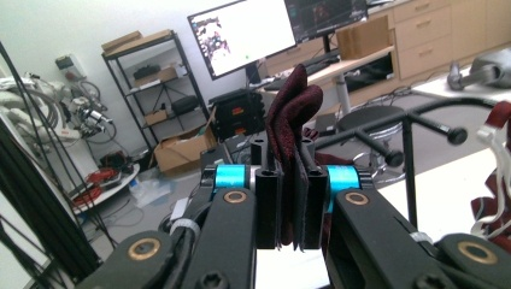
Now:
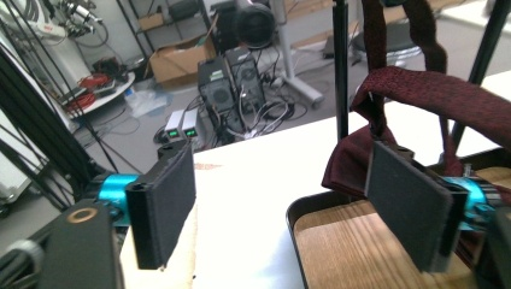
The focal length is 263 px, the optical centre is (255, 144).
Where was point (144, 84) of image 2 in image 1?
[147, 174]
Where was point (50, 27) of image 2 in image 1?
[66, 131]
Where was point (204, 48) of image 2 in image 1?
[204, 137]
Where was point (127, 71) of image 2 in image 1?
[132, 163]
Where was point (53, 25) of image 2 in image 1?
[69, 130]
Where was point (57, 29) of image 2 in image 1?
[72, 132]
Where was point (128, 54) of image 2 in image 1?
[133, 147]
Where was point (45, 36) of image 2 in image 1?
[61, 140]
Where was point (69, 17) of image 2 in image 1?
[83, 121]
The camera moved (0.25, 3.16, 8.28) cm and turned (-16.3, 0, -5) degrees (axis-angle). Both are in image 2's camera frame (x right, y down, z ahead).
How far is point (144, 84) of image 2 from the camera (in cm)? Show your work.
Same point in image 1: (147, 174)
Lens distortion: small
Corrected for the turn = (147, 174) rotated by (16.3, 0, 5) degrees = (147, 89)
Parallax in y = 89 - 84 = 5 px, too small to triangulate
Depth: about 259.9 cm
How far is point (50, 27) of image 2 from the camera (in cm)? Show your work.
Same point in image 1: (66, 131)
Lens distortion: small
Corrected for the turn = (66, 131) rotated by (16.3, 0, 5) degrees = (59, 35)
Parallax in x = 59 - 50 = 9 px, too small to triangulate
Depth: about 193.1 cm
